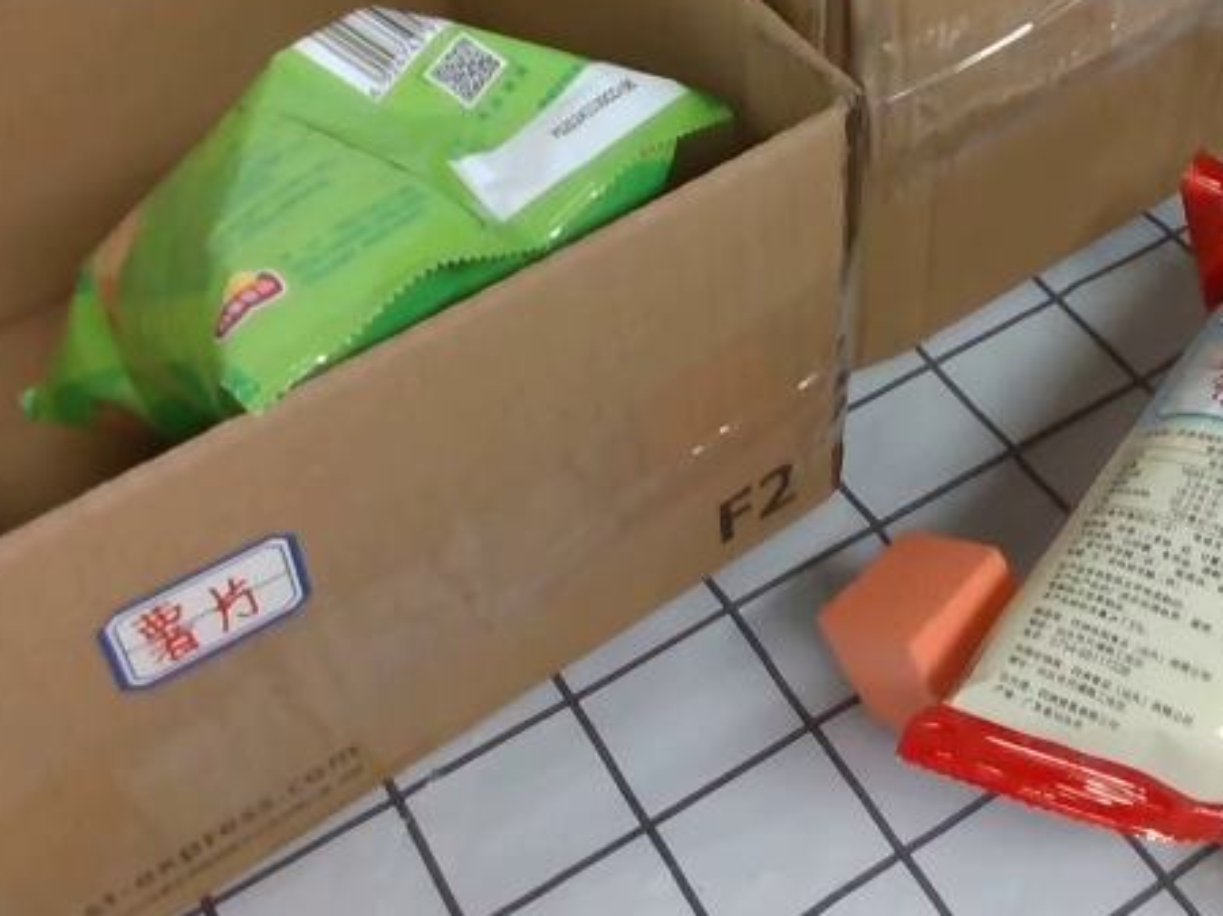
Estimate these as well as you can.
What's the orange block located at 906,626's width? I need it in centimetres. approx. 5.0 cm
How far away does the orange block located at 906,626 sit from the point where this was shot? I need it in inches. approx. 15.8 in
